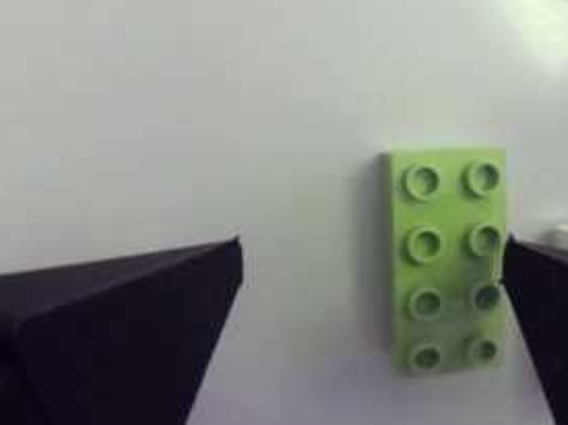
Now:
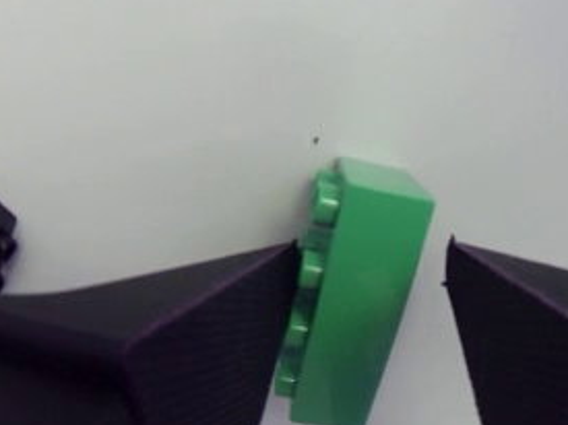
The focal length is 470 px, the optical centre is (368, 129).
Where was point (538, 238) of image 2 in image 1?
out of view
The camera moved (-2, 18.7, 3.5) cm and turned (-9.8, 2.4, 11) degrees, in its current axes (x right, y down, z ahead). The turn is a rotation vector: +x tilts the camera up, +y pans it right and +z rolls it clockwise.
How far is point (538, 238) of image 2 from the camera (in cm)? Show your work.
In image 1: out of view, so can't triangulate
Depth by eye ~ 13.3 cm
